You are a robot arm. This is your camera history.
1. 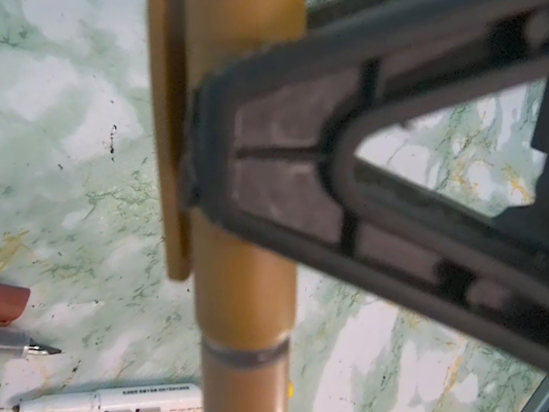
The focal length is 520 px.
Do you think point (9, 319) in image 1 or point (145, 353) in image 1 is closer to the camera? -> point (9, 319) in image 1
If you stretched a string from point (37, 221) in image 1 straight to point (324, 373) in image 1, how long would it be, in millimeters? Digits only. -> 168
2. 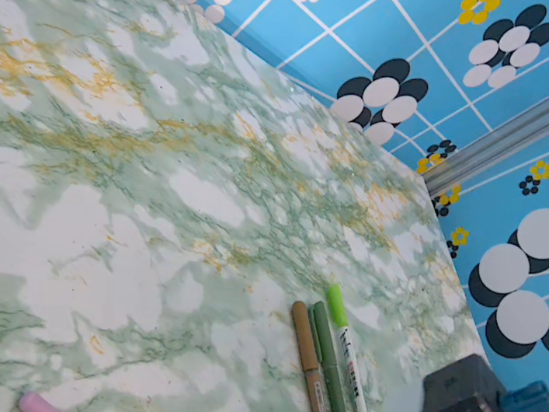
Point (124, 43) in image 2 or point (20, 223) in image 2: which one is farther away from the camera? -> point (124, 43) in image 2
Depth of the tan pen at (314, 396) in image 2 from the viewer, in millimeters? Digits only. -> 434
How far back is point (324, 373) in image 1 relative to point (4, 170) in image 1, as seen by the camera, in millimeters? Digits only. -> 92
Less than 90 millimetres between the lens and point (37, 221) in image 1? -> no
